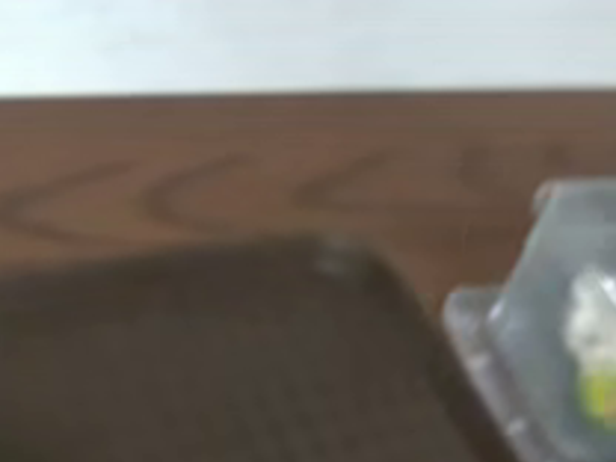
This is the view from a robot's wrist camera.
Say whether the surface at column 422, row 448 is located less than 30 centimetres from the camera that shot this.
No.
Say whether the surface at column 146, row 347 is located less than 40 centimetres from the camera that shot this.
No.
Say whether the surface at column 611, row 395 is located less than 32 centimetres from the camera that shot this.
No.
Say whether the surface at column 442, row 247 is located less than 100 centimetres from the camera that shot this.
Yes.
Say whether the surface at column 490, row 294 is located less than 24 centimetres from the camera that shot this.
No.
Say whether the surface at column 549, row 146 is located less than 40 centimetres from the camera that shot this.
No.
